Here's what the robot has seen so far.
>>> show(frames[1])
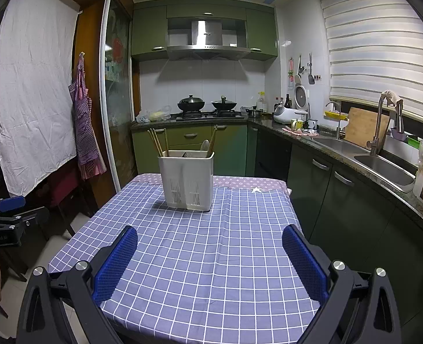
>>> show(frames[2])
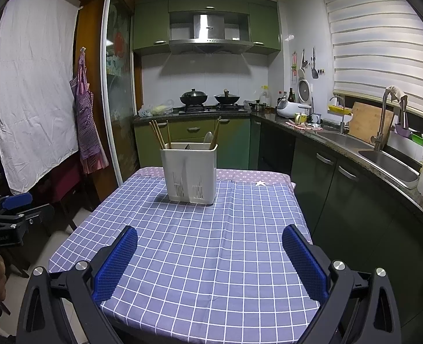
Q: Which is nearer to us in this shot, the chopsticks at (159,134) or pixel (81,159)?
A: The chopsticks at (159,134)
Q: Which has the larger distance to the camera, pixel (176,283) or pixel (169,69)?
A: Pixel (169,69)
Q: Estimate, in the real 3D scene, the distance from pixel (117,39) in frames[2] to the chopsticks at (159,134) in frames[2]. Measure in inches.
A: 61.1 inches
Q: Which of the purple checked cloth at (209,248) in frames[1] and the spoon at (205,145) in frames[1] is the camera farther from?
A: The spoon
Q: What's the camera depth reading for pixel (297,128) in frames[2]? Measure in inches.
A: 43.3 inches
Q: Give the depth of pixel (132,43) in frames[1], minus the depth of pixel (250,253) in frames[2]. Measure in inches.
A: 45.7 inches
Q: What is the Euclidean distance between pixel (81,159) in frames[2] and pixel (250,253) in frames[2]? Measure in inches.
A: 58.0 inches
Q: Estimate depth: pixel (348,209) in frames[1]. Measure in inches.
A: 24.0 inches
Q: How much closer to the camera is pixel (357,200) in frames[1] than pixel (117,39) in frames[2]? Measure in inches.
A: 23.2 inches
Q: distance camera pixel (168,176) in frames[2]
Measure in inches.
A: 18.5 inches
